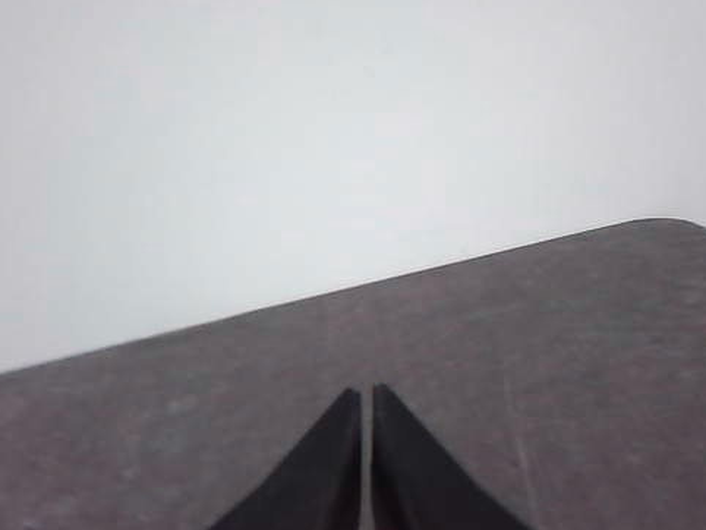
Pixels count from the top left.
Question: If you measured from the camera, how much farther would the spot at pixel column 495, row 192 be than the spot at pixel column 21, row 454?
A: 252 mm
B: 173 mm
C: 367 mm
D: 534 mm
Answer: B

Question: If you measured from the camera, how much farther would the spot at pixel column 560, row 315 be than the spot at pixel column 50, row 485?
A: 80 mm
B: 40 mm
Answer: A

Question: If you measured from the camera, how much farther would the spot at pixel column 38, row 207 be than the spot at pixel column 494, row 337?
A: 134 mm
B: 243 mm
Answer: A

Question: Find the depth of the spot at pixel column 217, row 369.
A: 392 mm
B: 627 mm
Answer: B

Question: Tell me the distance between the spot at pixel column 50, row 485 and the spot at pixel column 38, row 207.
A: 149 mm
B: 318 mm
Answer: B

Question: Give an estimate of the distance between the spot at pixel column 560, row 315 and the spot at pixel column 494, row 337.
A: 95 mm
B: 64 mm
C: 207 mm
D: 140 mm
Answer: B

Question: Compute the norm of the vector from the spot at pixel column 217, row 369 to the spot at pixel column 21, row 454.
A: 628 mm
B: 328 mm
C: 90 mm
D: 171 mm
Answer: D

